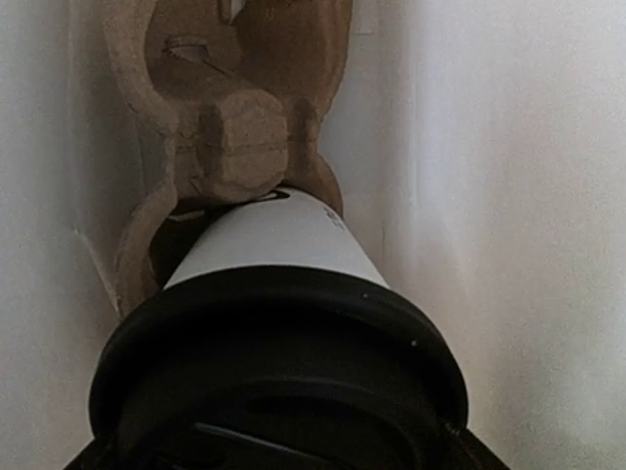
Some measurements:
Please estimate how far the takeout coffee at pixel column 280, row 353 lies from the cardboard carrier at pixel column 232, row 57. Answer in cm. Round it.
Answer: 13 centimeters
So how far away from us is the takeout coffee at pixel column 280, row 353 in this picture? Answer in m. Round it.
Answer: About 0.07 meters from the camera.
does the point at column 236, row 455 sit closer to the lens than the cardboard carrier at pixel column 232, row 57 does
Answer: Yes
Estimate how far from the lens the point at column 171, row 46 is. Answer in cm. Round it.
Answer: Close to 15 centimeters.
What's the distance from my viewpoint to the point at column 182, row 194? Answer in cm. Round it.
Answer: Around 14 centimeters.
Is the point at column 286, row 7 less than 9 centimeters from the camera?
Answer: No
